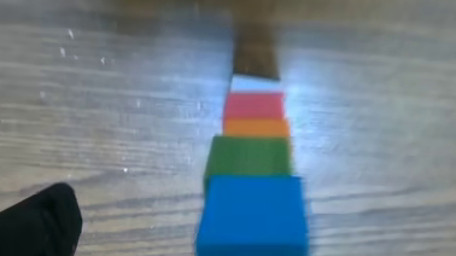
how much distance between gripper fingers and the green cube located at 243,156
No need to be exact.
3 cm
